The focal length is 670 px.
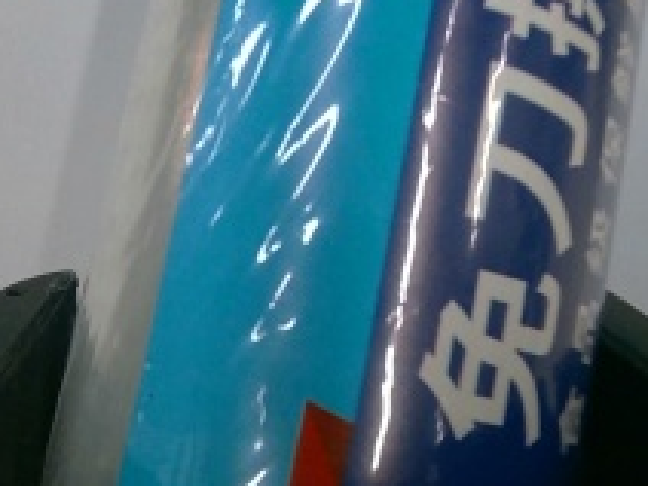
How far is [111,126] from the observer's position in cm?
11.9

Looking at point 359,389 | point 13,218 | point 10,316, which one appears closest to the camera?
point 359,389

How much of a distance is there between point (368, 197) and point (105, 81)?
8.7 centimetres

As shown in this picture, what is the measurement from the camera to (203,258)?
51 mm

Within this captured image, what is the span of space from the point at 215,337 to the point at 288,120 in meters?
0.018

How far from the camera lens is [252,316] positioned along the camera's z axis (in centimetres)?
5.0

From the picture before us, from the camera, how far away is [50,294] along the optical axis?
0.081 meters

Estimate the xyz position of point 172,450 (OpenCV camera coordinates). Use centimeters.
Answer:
(-1.2, 1.6, 5.0)

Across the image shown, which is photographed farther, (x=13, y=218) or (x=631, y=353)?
(x=13, y=218)

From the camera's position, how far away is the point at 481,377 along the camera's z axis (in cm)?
5.1

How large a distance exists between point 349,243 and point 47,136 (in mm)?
90

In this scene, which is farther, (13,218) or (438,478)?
(13,218)

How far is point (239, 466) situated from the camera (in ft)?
0.159

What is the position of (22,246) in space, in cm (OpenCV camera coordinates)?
(-5.6, 0.0, 11.7)

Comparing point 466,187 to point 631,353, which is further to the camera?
point 631,353

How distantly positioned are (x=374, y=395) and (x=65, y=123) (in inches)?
3.72

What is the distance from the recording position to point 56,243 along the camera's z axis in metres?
0.117

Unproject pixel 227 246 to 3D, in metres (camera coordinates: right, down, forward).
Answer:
(-0.008, 0.000, 0.051)

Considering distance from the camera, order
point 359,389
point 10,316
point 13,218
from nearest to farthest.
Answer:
point 359,389 < point 10,316 < point 13,218

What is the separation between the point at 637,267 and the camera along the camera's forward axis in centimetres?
11.2

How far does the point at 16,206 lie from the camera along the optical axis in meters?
0.118

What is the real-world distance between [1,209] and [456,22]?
96 mm

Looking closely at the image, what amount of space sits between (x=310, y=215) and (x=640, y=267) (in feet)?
0.261
